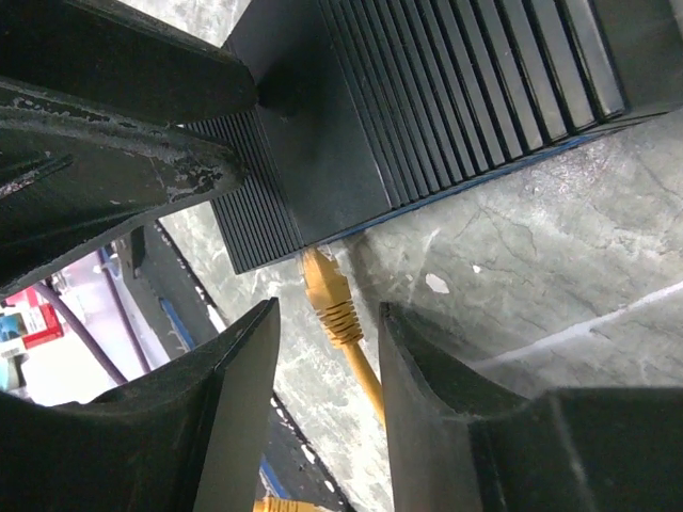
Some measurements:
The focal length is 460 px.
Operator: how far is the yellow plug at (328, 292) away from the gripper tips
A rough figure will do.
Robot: 0.01 m
